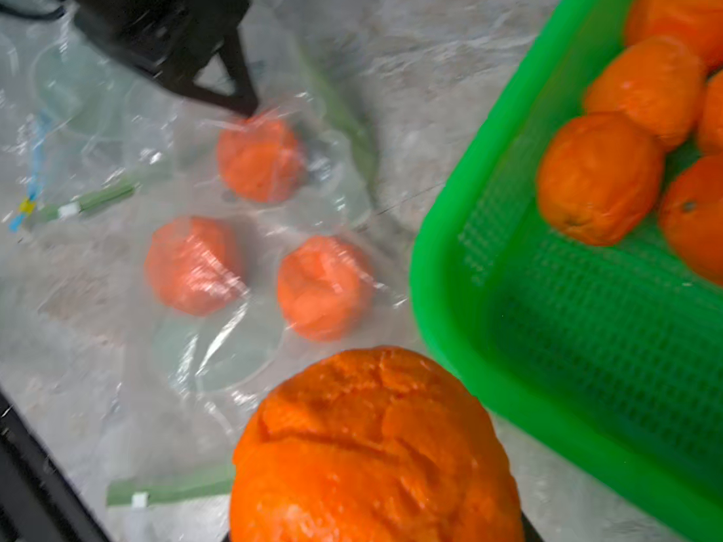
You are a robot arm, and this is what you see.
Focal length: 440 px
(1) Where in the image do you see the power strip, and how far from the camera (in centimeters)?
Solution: no power strip in this image
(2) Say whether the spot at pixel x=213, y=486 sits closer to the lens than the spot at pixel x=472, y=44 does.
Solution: yep
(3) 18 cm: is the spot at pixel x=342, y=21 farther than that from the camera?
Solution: yep
